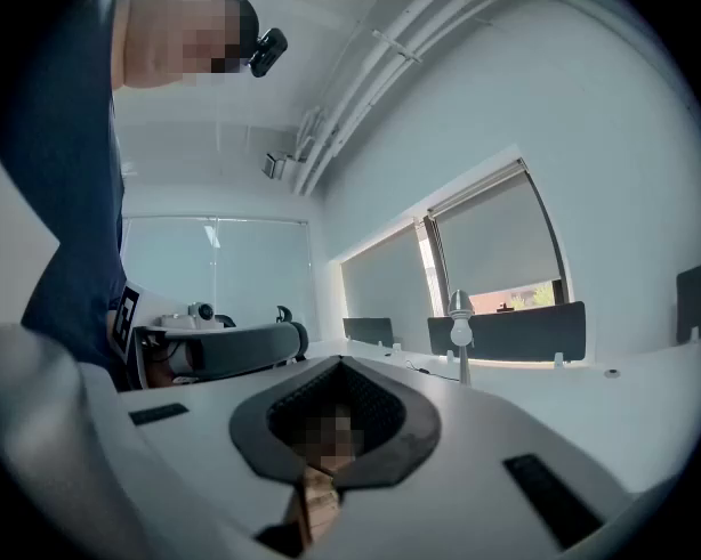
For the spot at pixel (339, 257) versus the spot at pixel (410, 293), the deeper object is the spot at pixel (339, 257).
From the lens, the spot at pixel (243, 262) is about 1.84m away.
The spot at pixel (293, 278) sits 2.10m from the camera.
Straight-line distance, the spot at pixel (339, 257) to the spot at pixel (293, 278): 0.64m.
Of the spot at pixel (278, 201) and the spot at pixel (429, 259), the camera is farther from the spot at pixel (278, 201).
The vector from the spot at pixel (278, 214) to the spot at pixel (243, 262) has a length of 0.81m.
